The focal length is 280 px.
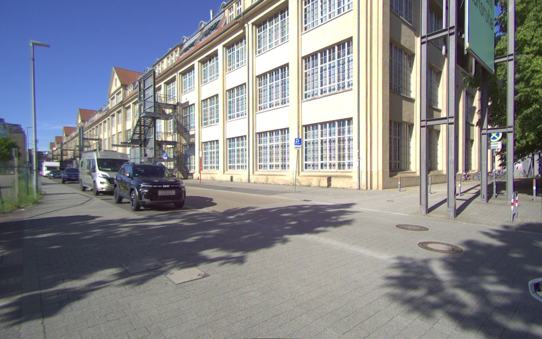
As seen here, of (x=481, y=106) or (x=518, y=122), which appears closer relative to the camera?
(x=518, y=122)

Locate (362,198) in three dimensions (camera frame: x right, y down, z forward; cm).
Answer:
(414, 122, 1290)

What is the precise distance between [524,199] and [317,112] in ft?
42.6

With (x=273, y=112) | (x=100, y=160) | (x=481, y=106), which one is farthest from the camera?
(x=273, y=112)

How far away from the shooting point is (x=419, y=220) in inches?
319

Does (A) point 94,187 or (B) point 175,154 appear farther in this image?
(B) point 175,154

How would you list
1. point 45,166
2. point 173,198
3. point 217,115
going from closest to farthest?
point 173,198, point 217,115, point 45,166

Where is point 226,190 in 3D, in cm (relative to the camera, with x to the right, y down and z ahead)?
(-296, 115, 1760)

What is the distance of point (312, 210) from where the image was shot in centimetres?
939

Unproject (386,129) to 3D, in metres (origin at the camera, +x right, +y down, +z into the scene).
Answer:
(7.40, -2.67, 18.23)

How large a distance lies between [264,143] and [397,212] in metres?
17.6

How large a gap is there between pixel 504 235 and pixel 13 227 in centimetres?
1170

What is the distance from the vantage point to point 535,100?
418 inches

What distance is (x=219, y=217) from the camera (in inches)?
331

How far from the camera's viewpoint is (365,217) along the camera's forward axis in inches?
321

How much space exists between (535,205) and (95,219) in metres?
15.1

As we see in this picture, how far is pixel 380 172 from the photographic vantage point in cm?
1784

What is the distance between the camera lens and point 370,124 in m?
18.0

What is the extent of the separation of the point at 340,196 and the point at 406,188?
5820mm

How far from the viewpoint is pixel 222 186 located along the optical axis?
2075cm

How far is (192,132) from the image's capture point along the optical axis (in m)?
37.7

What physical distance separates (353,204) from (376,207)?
0.93 m

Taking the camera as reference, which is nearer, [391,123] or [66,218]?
[66,218]
